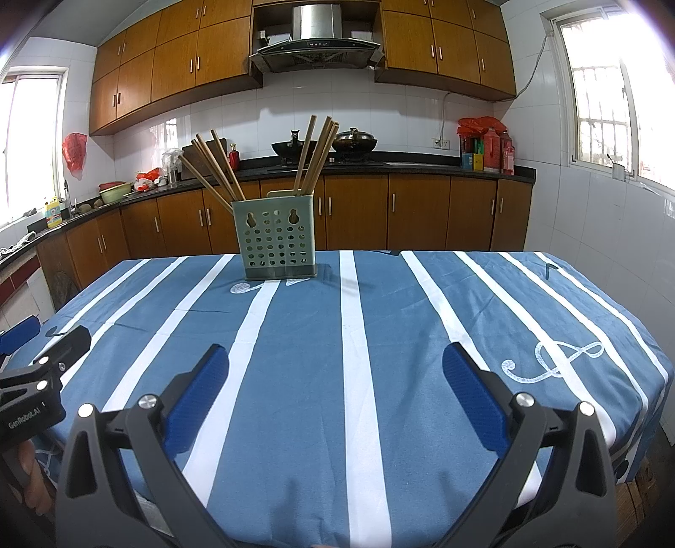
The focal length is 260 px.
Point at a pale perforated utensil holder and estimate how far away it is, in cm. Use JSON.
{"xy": [275, 227], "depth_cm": 39.6}
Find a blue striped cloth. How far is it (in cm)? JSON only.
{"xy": [336, 434], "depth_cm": 18.2}
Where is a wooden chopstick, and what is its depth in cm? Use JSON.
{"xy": [235, 181], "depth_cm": 35.3}
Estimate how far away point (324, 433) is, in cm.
18.2
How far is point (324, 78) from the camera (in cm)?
156.6
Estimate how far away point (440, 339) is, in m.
0.282
